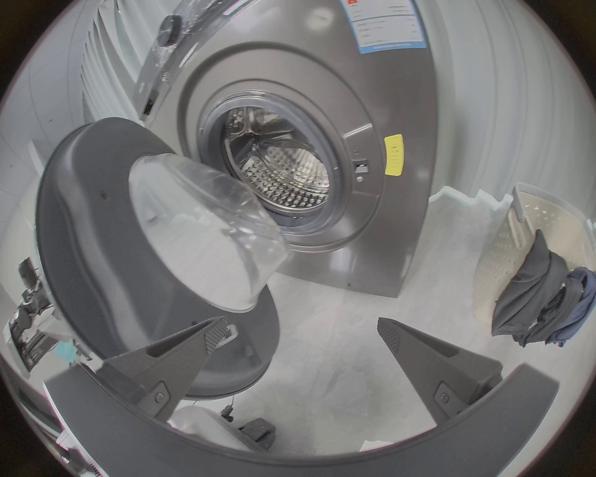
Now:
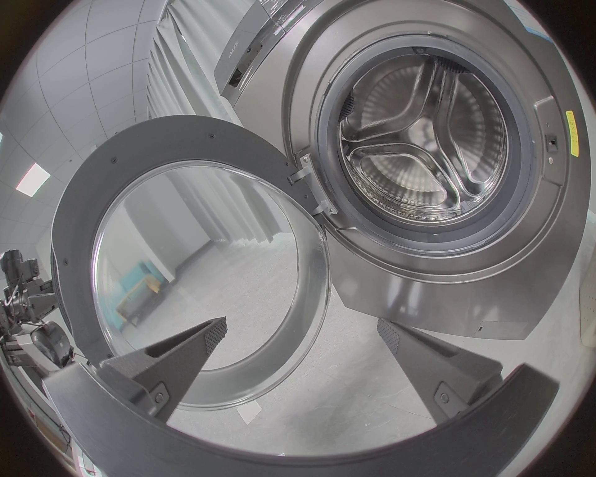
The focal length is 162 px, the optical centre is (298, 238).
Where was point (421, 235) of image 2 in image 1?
[283, 221]
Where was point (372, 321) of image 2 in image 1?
[281, 276]
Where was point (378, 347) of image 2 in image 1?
[284, 295]
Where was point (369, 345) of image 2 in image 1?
[278, 294]
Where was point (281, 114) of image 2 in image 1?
[181, 143]
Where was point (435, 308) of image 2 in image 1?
[309, 267]
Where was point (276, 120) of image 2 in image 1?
[179, 146]
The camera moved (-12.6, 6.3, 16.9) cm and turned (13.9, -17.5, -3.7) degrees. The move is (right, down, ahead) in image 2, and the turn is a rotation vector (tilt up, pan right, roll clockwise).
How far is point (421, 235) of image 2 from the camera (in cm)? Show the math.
Same point in image 1: (283, 221)
Lens distortion: too large to triangulate
Depth ≈ 24.2 cm
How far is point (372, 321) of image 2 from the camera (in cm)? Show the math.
Same point in image 1: (281, 276)
Lens distortion: too large to triangulate
Depth ≈ 47.5 cm
